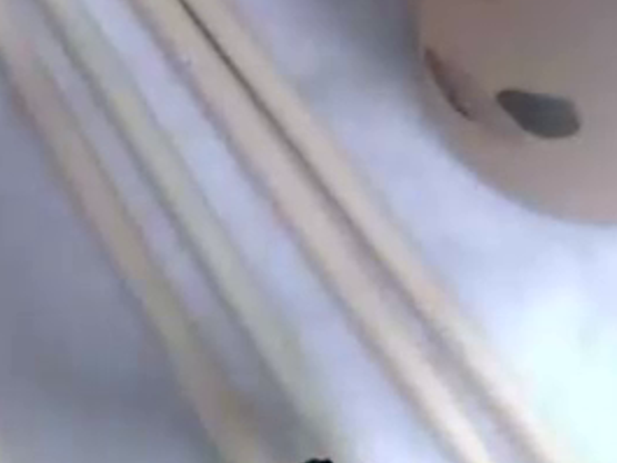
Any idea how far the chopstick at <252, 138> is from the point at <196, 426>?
Close to 4.6 cm.

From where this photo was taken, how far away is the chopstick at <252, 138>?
16.8 cm, roughly.

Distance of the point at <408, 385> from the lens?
Depth: 15.6 cm.

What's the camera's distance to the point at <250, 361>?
15.9 cm or so.

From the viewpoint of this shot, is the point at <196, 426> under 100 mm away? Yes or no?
No.

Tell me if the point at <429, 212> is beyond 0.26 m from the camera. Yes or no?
No.

